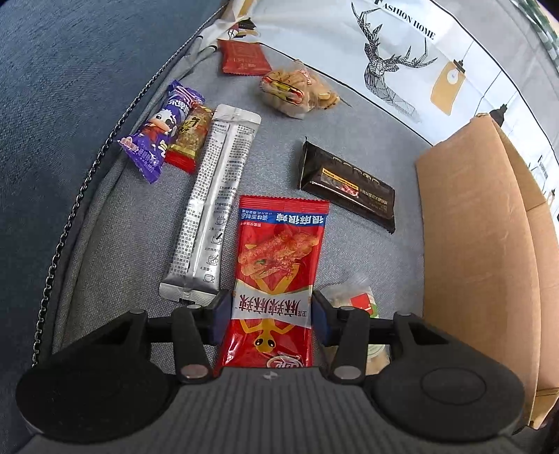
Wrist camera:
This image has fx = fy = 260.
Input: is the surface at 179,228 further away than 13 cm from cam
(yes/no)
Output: yes
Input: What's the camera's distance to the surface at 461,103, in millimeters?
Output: 388 mm
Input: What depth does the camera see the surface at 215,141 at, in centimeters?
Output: 19.3 cm
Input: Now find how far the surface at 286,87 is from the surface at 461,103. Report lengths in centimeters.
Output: 44.8 cm
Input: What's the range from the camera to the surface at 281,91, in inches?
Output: 8.3 in
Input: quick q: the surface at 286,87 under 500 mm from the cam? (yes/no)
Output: yes
